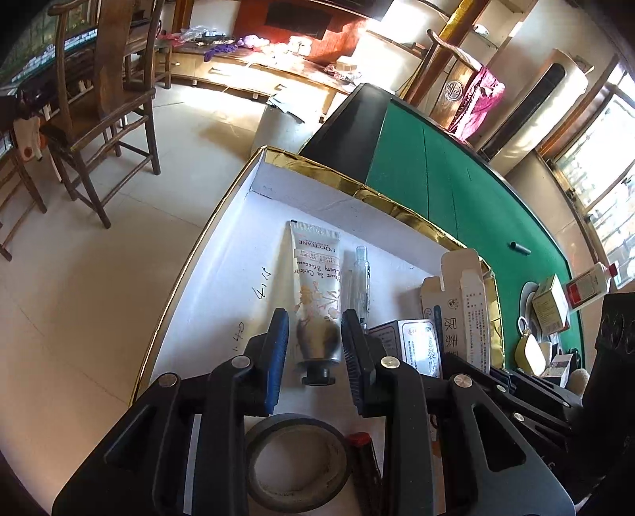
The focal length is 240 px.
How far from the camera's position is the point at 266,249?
15.0 centimetres

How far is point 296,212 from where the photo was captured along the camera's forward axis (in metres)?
0.17

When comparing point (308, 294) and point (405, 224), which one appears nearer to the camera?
point (308, 294)

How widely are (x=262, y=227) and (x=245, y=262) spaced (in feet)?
0.09

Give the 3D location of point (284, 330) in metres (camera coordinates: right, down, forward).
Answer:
(-0.013, 0.030, 0.098)

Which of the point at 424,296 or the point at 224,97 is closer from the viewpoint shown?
the point at 424,296

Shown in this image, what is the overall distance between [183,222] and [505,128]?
2175 mm

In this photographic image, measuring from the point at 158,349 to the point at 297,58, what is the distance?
85.94 inches

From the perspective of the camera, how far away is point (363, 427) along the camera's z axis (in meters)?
0.12

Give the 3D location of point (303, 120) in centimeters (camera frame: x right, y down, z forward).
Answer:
(-4.9, -63.2, 98.4)

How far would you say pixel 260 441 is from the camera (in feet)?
0.28

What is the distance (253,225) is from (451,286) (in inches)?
5.38

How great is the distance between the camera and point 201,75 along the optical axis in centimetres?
136.9

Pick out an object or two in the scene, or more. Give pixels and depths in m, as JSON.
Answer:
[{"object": "pink-and-silver hand cream tube", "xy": [316, 286], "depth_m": 0.136}, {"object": "black tape roll", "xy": [298, 461], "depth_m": 0.094}, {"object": "red-tipped black stick", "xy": [363, 457], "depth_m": 0.100}]

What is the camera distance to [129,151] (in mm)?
994

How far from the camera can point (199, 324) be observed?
113 millimetres

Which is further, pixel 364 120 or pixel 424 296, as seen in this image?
pixel 364 120

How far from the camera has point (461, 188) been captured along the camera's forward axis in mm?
333
